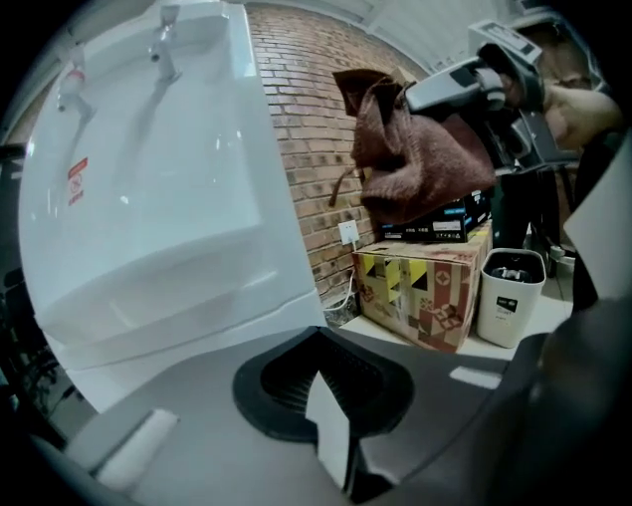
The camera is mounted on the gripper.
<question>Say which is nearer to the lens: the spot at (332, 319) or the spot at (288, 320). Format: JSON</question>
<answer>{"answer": "spot at (288, 320)"}</answer>
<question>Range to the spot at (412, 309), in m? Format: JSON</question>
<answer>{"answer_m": 0.382}</answer>
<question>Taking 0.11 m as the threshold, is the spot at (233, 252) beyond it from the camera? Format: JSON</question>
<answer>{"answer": false}</answer>
